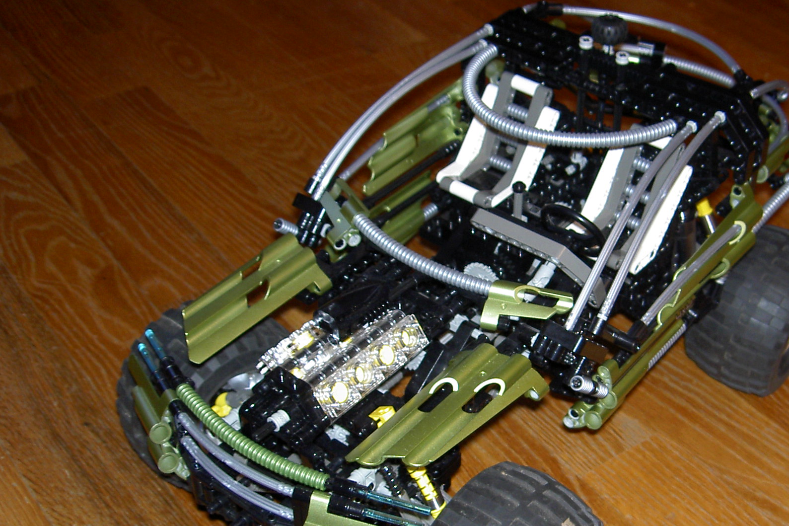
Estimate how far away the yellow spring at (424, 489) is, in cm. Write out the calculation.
Edge pixels: (410, 468), (436, 517)
True size ≈ 2.4 cm
Apparent size = √((436 - 410)² + (517 - 468)²) = 55 px
Focal length ≈ 1140 px
Depth = focal length × true size / apparent size = 1140 × 2.4 / 55 = 49.7 cm
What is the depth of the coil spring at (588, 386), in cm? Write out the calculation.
Edge pixels: (569, 380), (608, 393)
True size ≈ 1.9 cm
Apparent size = √((608 - 569)² + (393 - 380)²) = 41 px
Depth = focal length × true size / apparent size = 1140 × 1.9 / 41 = 52.8 cm
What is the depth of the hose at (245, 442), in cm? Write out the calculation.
Edge pixels: (175, 392), (325, 489)
True size ≈ 7.2 cm
Apparent size = √((325 - 175)² + (489 - 392)²) = 179 px
Depth = focal length × true size / apparent size = 1140 × 7.2 / 179 = 45.9 cm
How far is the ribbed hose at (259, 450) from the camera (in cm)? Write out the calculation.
Edge pixels: (175, 393), (324, 490)
True size ≈ 7.1 cm
Apparent size = √((324 - 175)² + (490 - 393)²) = 178 px
Depth = focal length × true size / apparent size = 1140 × 7.1 / 178 = 45.5 cm
